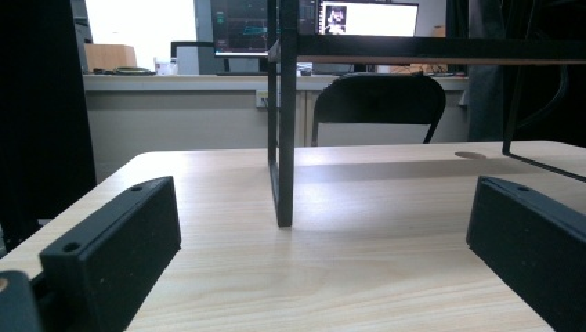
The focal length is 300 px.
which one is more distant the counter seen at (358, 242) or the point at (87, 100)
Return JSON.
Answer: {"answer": "point at (87, 100)"}
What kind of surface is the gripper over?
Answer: It's over a light wood-grain tabletop in what looks like an office or lab.
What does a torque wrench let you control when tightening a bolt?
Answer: The torque applied to it.
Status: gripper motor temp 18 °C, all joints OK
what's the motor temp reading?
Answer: 18 °C
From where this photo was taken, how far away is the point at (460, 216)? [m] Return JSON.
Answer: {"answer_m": 0.28}
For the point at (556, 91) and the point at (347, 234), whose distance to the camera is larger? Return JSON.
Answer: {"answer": "point at (556, 91)"}
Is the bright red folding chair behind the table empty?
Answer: The chair is black, not red, and looks empty.
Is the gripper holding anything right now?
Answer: No, nothing between the jaws.
